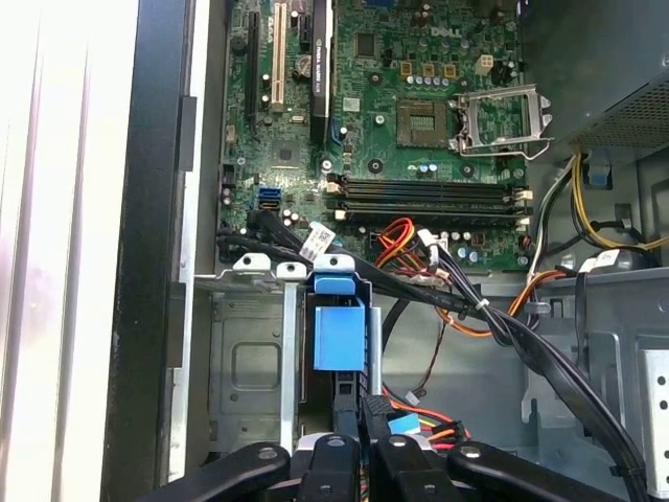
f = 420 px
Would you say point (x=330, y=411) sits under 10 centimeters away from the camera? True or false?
false
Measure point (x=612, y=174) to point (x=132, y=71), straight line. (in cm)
I'd say 37.5 centimeters.
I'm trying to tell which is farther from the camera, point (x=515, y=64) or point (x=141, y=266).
I'd go with point (x=515, y=64).
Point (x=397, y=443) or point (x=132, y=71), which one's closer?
Point (x=397, y=443) sits closer.
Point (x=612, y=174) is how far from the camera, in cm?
35.5 centimeters from the camera.
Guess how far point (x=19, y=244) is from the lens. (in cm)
That's 32.1 centimeters.
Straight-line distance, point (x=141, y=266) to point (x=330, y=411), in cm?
~9.5 centimeters
